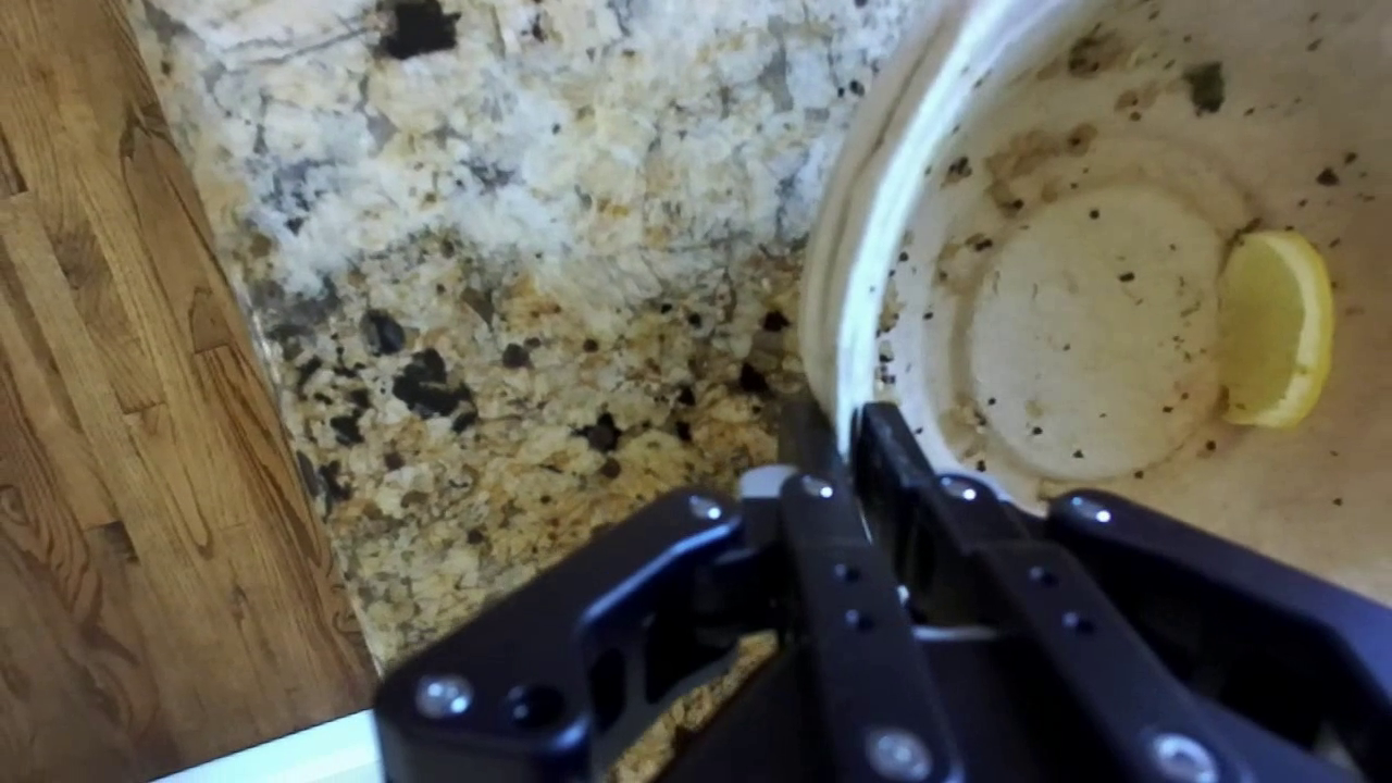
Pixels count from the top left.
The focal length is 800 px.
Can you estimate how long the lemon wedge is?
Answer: 5.2 cm
